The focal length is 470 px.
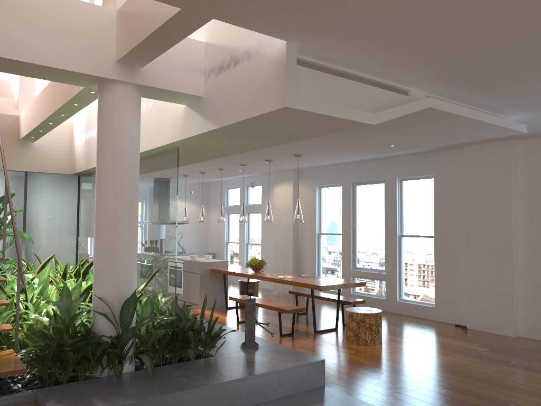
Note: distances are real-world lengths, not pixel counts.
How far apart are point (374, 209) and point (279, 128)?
207 inches

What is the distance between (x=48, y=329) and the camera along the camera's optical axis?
3560mm

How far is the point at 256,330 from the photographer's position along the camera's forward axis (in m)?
6.63

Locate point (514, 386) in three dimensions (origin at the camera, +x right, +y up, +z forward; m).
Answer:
(2.29, -1.72, 4.39)

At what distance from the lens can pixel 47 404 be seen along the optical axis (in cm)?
288

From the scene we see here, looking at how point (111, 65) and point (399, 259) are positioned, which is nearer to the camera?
point (111, 65)

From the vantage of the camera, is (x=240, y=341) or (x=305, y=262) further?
(x=305, y=262)

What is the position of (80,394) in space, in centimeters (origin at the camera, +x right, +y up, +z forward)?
(-124, -125, 305)

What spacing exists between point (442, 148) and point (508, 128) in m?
2.32

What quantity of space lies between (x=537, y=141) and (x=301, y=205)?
491cm

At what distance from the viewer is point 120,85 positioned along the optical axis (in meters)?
3.60

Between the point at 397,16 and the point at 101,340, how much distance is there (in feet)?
9.80

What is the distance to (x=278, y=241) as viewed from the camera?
10580 mm

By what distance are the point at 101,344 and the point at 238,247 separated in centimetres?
892

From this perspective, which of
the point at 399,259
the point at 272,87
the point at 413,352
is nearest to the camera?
the point at 272,87

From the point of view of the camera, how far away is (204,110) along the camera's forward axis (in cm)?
399

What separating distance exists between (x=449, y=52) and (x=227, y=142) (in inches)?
82.1

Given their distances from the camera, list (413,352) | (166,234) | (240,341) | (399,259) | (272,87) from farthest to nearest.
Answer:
(399,259) → (413,352) → (166,234) → (240,341) → (272,87)

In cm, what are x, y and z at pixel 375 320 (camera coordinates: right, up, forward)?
(132, -147, 588)

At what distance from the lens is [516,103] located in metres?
4.62

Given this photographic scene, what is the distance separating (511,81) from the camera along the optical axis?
394 cm

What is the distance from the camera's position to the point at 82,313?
3.50 metres
